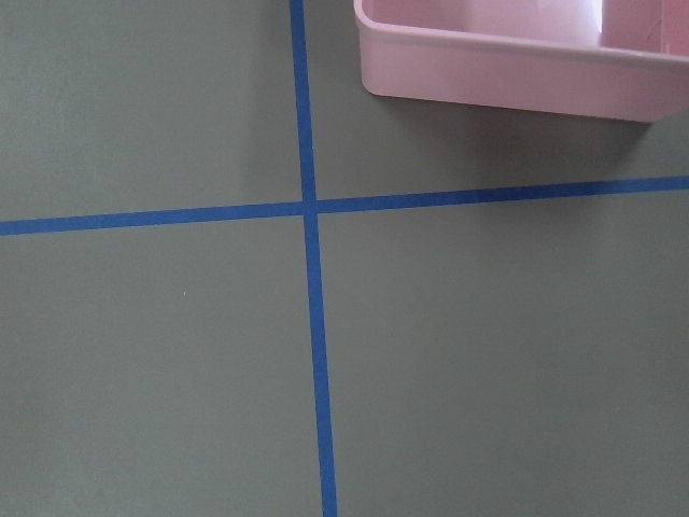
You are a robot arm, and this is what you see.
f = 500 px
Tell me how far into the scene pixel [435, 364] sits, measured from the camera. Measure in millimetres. 350 mm.
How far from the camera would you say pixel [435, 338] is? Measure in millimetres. 352 mm.
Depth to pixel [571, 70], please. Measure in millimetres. 291 mm.
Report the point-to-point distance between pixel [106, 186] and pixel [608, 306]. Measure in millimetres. 368 mm.
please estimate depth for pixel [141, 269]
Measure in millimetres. 353 mm.
